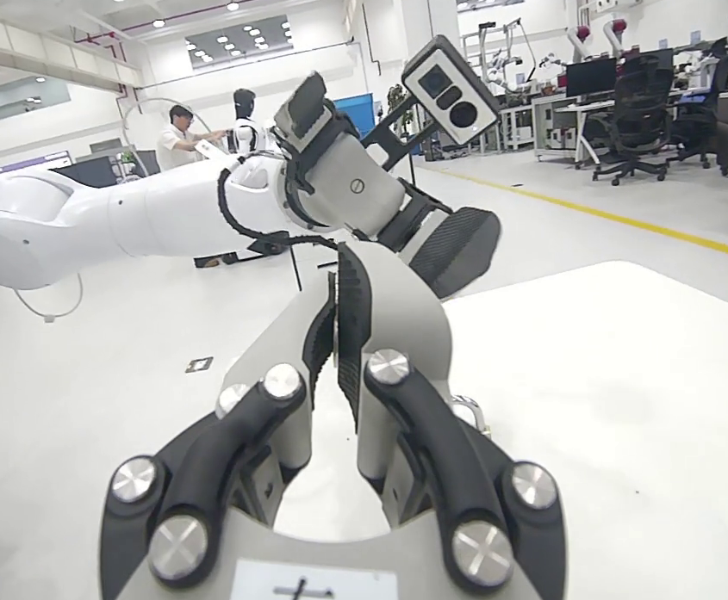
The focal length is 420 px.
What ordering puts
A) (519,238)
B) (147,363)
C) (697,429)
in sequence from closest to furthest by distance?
(697,429) → (147,363) → (519,238)

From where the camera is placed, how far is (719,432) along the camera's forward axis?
0.319m

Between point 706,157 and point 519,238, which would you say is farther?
point 706,157

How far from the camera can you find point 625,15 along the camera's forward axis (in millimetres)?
5789

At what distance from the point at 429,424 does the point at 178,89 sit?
7020 mm

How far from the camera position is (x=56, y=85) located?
5206mm

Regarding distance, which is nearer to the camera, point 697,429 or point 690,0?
point 697,429

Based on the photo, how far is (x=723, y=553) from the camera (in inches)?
9.52

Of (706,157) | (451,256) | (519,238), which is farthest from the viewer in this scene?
(706,157)

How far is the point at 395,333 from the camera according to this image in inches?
3.91

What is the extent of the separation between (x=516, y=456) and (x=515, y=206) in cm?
406.5

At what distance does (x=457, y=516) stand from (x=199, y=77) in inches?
275.55

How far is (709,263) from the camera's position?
2.197 m

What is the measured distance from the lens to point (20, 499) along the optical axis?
4.737ft

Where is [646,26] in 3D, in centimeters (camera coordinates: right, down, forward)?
(405.0, -387.4, 569.0)

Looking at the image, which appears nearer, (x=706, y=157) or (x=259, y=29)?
(x=706, y=157)

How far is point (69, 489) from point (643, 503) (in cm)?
189.6

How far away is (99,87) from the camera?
5.417 metres

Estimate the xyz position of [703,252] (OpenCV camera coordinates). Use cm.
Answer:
(186.1, -25.9, 233.5)

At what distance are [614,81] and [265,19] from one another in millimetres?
4785

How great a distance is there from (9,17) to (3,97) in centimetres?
118.9

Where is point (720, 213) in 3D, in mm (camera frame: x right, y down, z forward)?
(2358, -565, 2786)

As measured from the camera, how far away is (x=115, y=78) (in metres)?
5.667
